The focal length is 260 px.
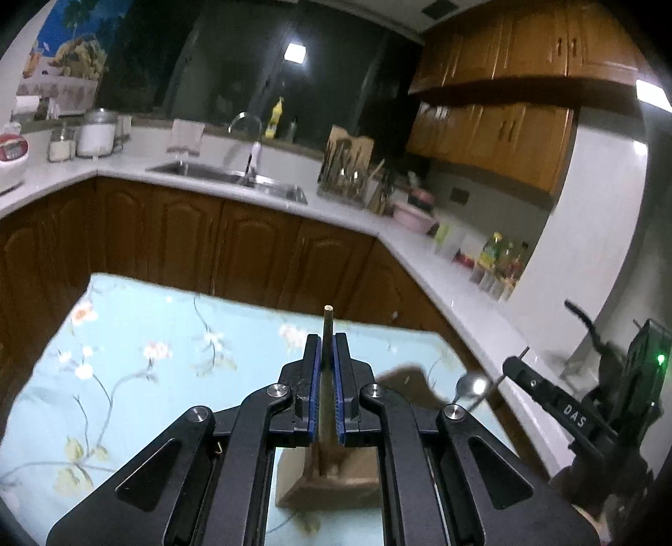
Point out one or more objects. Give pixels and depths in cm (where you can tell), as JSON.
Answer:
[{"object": "brown wooden holder", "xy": [332, 479]}, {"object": "floral tablecloth", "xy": [139, 336], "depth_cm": 31.1}, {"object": "slim wooden chopstick", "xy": [326, 378]}, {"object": "shiny metal spoon", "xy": [468, 387], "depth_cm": 20.0}, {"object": "pale blue floral cloth", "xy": [126, 357], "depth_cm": 27.0}]

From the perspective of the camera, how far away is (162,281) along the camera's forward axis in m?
1.14

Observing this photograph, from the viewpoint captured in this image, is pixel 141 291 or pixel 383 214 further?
pixel 383 214

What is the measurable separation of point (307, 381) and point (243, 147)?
1.61 metres

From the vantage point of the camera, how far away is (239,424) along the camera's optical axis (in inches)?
2.46

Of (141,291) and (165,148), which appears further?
(165,148)

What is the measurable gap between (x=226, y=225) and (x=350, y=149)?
80.1cm

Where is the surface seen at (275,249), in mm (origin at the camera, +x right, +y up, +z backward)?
(-220, 120, -1164)

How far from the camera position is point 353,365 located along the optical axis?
10.1 centimetres

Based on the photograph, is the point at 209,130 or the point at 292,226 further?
the point at 209,130

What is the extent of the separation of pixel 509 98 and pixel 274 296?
149.5cm

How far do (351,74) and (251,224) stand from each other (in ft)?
4.29

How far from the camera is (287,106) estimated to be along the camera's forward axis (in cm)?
142.6

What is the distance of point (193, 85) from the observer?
1.25 metres

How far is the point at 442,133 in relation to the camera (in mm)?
1214

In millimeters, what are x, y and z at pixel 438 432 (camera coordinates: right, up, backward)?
(36, -48, -64)

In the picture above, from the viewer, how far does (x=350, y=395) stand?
0.08 meters

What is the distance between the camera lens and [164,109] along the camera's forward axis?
1272 millimetres
